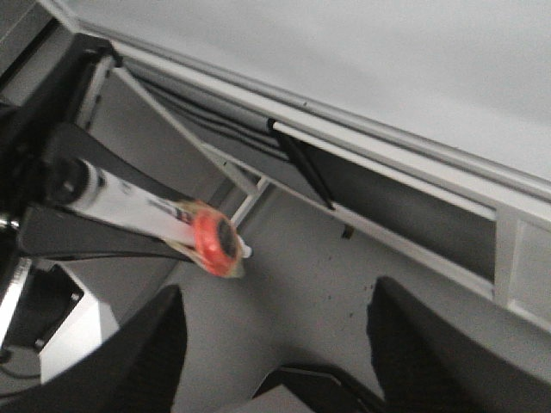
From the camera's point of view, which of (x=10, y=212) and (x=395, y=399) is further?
(x=10, y=212)

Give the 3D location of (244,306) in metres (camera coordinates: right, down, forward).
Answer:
(-0.110, 0.342, 1.320)

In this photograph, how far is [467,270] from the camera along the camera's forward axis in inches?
25.54

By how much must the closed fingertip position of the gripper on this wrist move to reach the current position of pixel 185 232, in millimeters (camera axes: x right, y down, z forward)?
(-41, -17, 65)

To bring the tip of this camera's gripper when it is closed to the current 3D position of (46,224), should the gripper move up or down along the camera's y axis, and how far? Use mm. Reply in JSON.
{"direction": "up", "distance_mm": 21}

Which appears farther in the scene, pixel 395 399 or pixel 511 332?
pixel 511 332

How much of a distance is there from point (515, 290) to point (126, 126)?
0.894 metres

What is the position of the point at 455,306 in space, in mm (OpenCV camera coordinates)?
(447, 276, 1074)

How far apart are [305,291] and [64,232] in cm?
112.7

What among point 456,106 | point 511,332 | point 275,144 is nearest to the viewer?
point 456,106

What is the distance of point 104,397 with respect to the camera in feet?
0.213

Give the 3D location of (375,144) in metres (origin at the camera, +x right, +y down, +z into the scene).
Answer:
(0.095, -0.053, 0.416)

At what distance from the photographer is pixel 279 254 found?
135.0cm

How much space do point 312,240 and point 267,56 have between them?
0.982 m

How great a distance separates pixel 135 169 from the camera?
7.76 inches

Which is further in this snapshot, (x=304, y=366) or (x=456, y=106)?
(x=304, y=366)

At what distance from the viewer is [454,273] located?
2.223 ft

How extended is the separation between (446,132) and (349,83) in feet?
0.277

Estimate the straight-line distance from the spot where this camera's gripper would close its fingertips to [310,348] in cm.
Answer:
113.9

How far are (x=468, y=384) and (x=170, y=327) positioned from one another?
0.063 metres

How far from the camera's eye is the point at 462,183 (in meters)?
0.367

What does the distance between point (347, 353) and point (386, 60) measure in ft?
3.276

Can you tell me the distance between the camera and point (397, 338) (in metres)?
0.093

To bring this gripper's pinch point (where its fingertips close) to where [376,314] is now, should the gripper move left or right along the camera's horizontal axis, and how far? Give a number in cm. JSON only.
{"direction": "right", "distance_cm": 2.4}

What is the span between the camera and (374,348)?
0.370ft

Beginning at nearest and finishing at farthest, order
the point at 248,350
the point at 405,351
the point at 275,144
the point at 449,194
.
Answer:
1. the point at 405,351
2. the point at 449,194
3. the point at 275,144
4. the point at 248,350

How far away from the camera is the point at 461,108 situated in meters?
0.281
